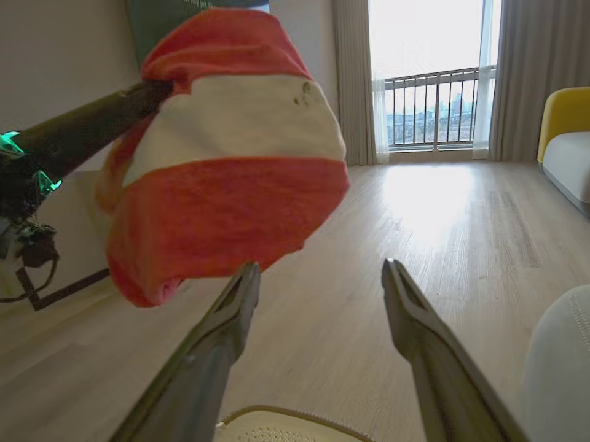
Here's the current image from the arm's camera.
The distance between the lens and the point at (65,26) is 123 centimeters.
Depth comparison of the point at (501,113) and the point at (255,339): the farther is the point at (501,113).
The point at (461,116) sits 313 centimeters from the camera.
